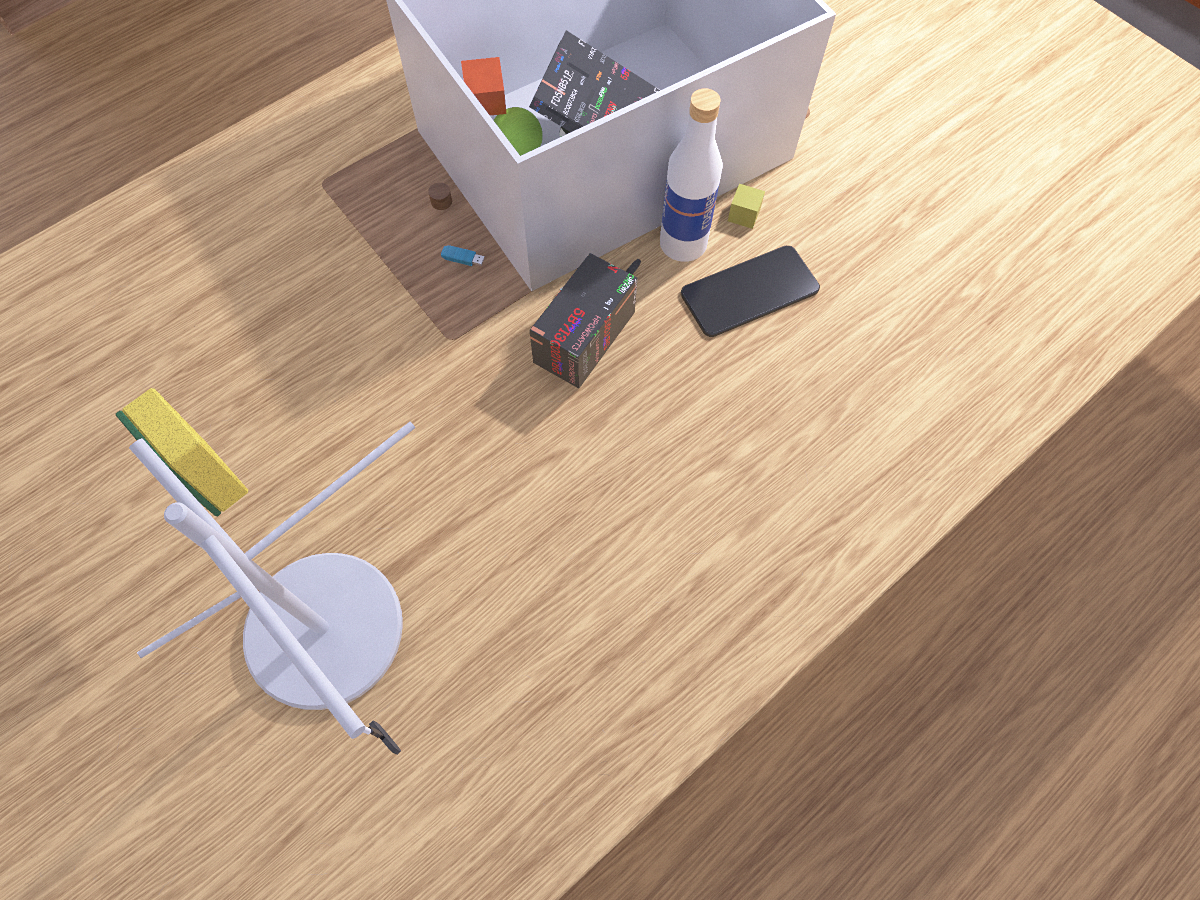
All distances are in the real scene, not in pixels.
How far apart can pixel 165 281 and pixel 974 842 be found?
147.4cm

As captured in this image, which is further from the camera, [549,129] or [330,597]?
[549,129]

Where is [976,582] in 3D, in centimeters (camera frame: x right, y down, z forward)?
(69.7, 24.5, 160.9)

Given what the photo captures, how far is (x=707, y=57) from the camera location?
3.921 feet

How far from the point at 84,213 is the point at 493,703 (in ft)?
2.670

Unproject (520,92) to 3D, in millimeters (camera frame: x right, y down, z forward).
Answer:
(-109, -488, 1187)

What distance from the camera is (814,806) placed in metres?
1.450

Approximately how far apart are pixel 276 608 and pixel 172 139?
1588 millimetres

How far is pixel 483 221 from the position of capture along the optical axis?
109.5 centimetres

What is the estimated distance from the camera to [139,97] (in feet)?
6.810

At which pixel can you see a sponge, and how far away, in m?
(182, 451), 0.710 m

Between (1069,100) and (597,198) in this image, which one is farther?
(1069,100)

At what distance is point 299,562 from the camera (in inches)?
35.61

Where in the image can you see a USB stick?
(461, 256)

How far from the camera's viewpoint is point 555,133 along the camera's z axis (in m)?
1.158

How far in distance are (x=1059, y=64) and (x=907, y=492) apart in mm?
717

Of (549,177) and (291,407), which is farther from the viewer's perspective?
(291,407)

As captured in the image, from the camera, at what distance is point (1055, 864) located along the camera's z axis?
141.7 cm

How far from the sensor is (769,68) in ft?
3.152
